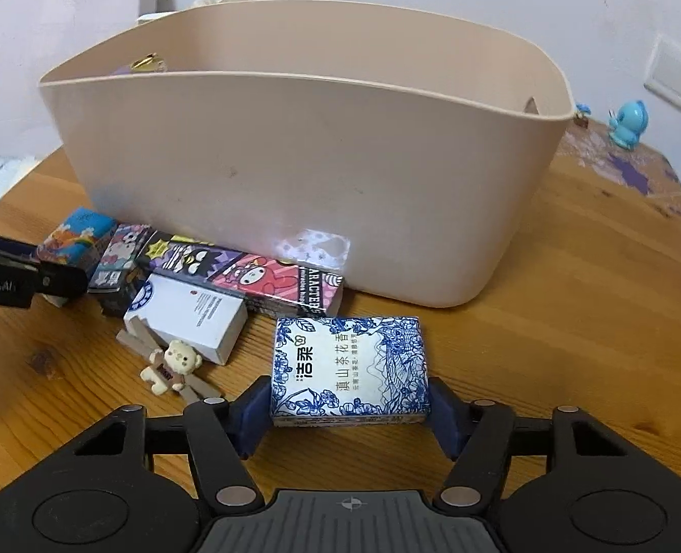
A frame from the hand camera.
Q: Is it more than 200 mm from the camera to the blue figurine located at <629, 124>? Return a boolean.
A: true
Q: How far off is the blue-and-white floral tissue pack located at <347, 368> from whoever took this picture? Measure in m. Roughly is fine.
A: 0.14 m or so.
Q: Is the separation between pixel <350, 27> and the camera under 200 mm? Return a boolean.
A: false
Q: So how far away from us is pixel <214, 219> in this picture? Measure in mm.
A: Close to 181 mm.
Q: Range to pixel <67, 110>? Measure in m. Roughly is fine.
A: Approximately 0.15 m.
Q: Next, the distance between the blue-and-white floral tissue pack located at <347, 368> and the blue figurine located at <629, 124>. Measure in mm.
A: Roughly 503 mm in a straight line.
